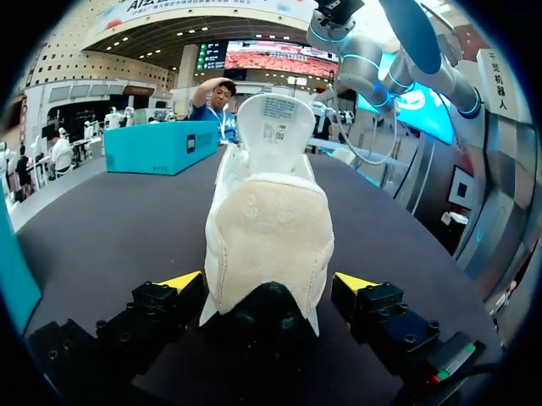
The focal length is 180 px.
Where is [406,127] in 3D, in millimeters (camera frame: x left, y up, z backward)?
(-2669, 1552, -2445)

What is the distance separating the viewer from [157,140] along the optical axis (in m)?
0.367

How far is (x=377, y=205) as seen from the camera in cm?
39.4

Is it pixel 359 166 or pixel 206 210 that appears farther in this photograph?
pixel 359 166

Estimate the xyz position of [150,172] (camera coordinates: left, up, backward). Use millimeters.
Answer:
(326, 94, -408)

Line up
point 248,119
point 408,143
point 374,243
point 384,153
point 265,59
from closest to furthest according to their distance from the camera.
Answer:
point 248,119
point 374,243
point 408,143
point 384,153
point 265,59

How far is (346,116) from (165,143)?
2771mm

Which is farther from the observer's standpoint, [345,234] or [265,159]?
[345,234]

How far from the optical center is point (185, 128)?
42.0 centimetres

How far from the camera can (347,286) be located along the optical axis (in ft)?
0.258

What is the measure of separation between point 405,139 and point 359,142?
1.815 meters

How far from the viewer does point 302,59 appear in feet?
15.525

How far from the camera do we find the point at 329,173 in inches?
24.00

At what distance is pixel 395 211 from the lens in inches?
14.76

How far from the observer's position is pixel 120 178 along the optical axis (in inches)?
14.50

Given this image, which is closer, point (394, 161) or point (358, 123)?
point (394, 161)

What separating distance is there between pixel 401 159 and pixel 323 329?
3.722 m

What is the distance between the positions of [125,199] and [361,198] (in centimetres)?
54.4

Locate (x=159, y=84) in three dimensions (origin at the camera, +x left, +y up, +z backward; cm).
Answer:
(478.5, 539.2, -533.8)

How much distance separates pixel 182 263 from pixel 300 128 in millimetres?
185

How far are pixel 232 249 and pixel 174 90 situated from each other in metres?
8.611

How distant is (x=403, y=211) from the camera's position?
0.389 m

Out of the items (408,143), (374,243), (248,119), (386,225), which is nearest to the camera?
(248,119)
